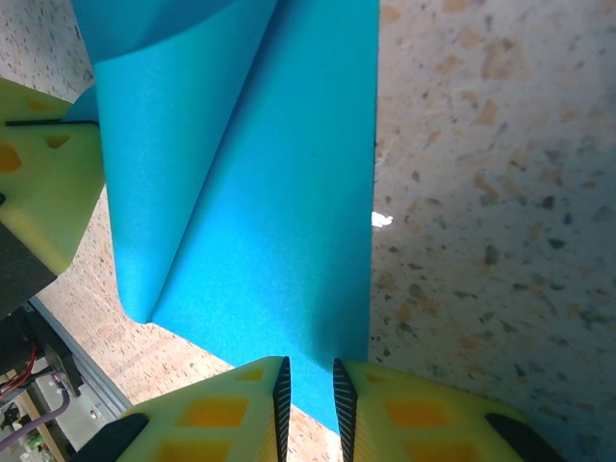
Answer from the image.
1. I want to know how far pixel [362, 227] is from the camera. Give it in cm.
approximately 7.1 cm
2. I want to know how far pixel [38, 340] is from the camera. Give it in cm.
approximately 38.9 cm
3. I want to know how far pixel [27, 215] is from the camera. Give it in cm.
approximately 8.0 cm
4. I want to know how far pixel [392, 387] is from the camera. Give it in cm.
approximately 7.2 cm
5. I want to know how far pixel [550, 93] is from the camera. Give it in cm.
approximately 4.5 cm
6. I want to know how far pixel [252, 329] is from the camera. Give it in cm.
approximately 11.1 cm
